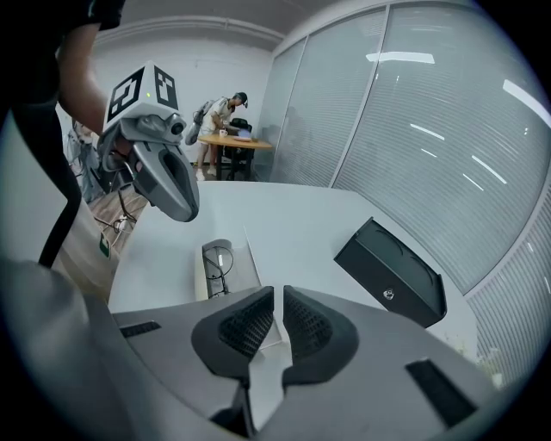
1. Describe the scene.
A gripper's dark jaws point over a white table holding an open case with glasses and a black box with a round metal lock. Another hand-held gripper with a black-and-white marker cube is at the left. In the background, a person in a cap stands by a wooden table near a wall of glass panels with blinds.
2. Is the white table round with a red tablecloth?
No, it has no red tablecloth.
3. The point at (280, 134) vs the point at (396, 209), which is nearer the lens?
the point at (396, 209)
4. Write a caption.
A gripper's view of a white table with glasses and a black box in an office-like room.
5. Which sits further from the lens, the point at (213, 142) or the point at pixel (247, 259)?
the point at (213, 142)
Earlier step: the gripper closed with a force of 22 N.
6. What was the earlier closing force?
22 N
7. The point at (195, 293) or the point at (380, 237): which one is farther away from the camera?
the point at (380, 237)
